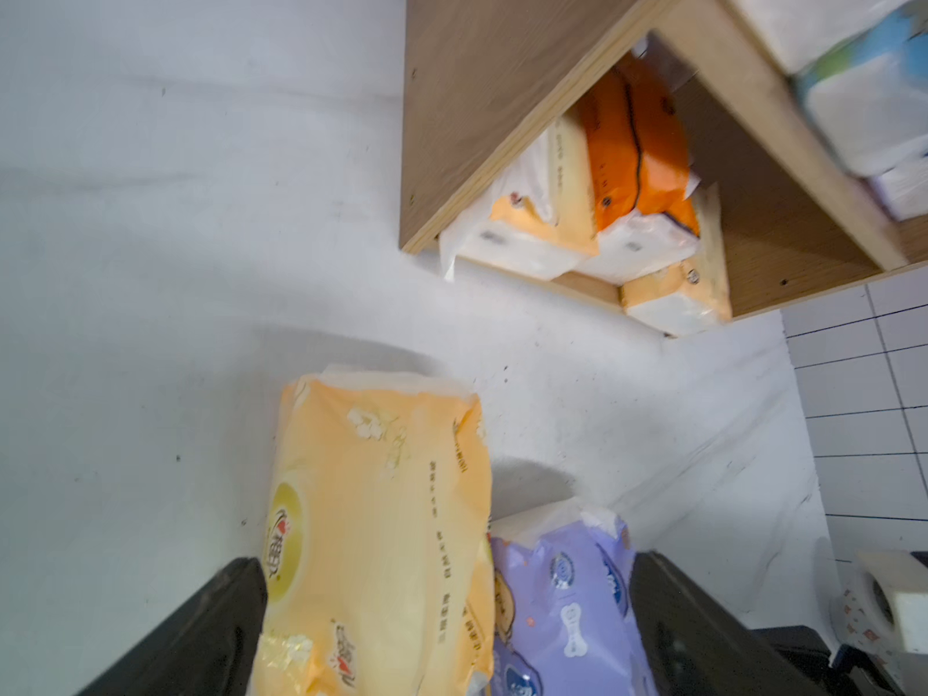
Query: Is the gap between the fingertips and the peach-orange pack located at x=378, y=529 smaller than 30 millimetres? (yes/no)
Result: no
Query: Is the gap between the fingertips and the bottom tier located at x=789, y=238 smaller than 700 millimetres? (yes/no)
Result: yes
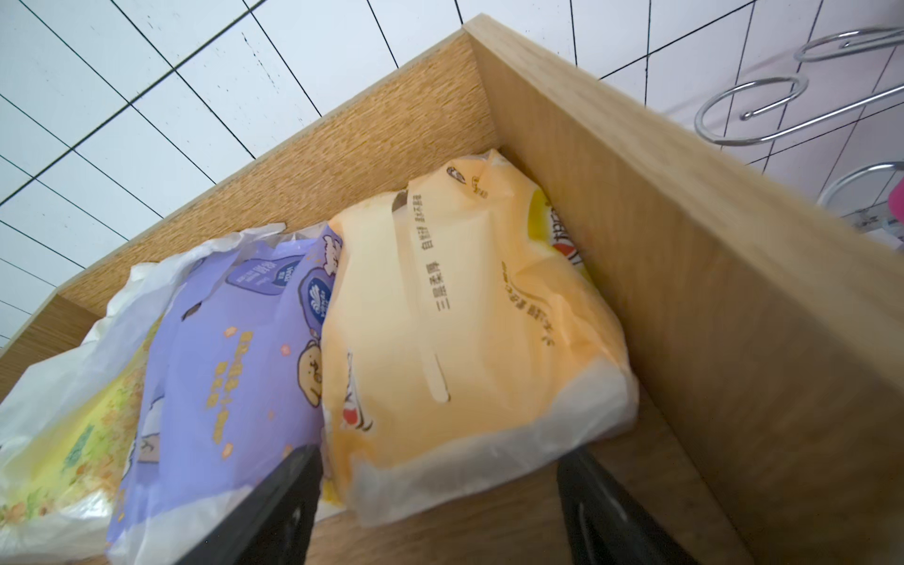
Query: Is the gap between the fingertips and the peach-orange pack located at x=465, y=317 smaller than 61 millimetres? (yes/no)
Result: yes
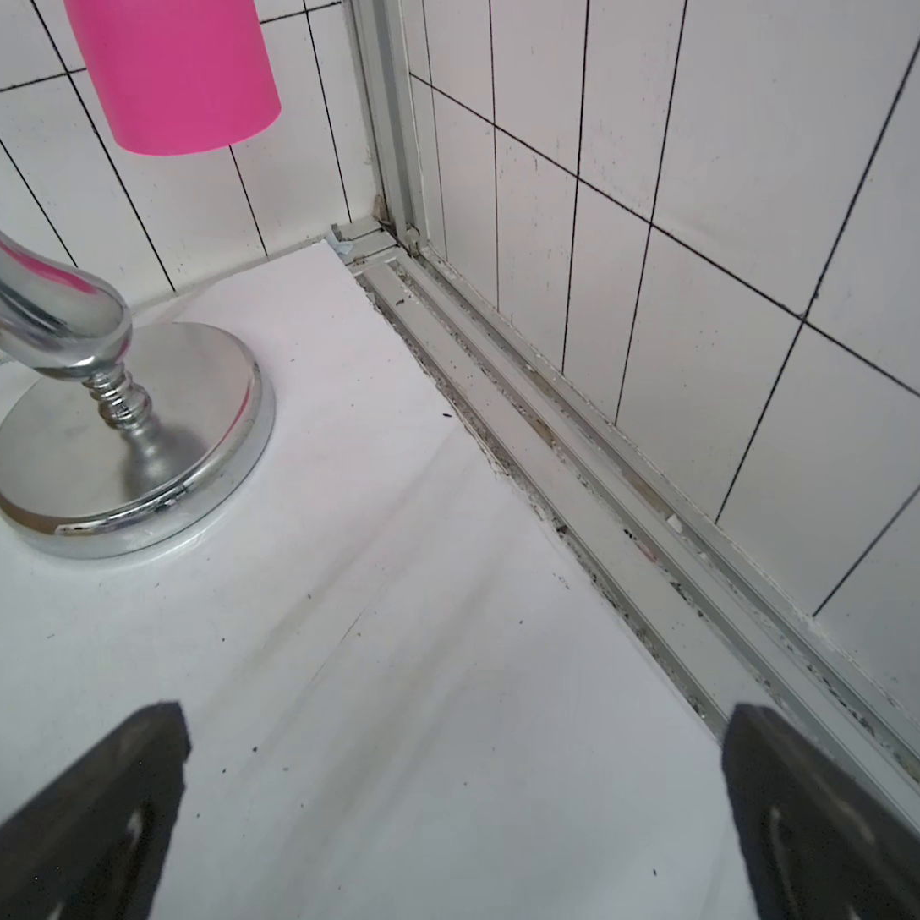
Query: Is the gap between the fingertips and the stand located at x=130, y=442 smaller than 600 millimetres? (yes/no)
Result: yes
